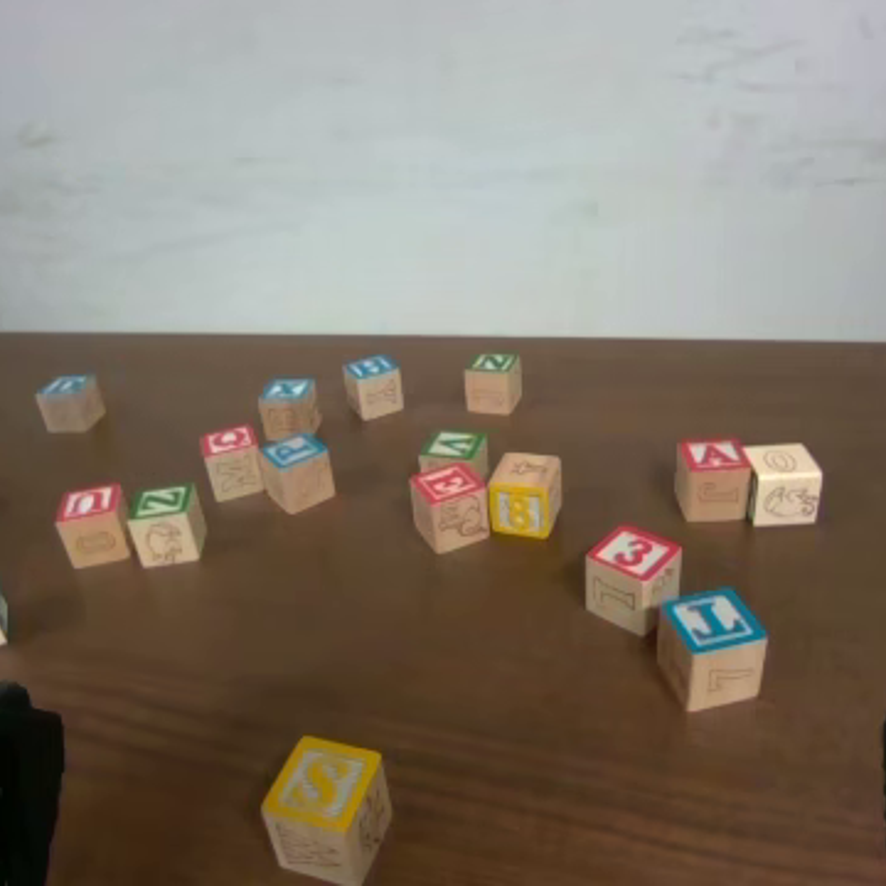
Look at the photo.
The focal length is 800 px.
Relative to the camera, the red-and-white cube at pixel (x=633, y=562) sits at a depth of 336 mm.
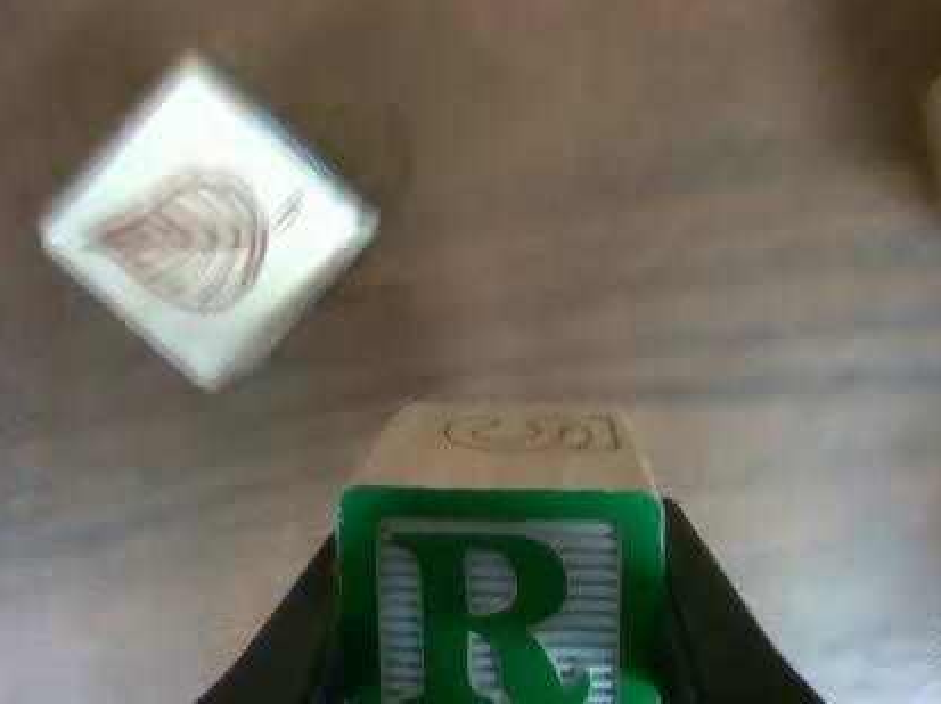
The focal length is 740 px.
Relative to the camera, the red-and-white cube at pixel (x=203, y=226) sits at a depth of 99 mm.
